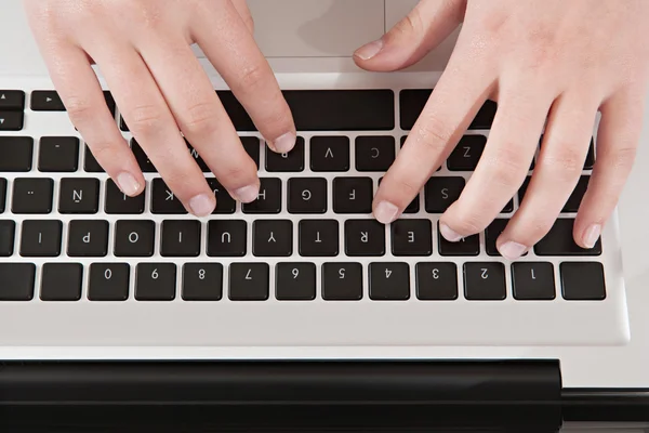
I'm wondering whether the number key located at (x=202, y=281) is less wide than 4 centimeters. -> yes
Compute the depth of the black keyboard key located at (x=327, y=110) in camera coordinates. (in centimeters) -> 43.3 centimeters
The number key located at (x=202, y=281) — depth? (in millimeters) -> 418 millimeters
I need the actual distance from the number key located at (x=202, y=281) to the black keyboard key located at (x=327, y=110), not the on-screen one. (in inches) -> 3.4 inches
